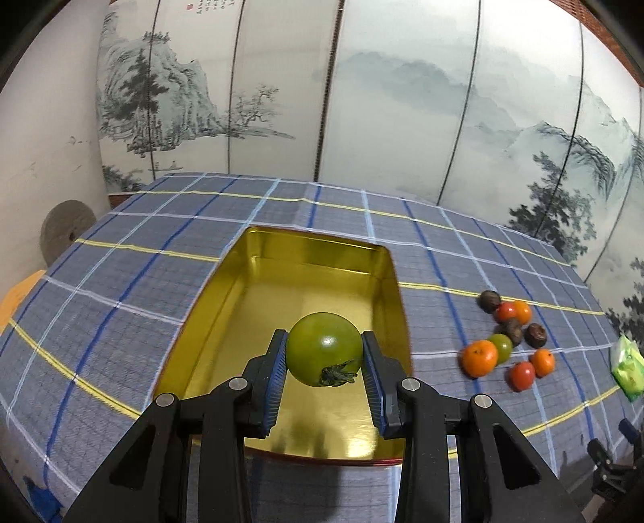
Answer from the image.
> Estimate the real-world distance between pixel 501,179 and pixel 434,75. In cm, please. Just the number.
47.0
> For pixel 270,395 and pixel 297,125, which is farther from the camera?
pixel 297,125
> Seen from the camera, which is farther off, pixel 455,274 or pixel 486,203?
pixel 486,203
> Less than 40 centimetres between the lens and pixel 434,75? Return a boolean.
false
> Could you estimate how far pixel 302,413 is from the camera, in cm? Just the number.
17.6
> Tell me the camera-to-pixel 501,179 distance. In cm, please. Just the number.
73.4
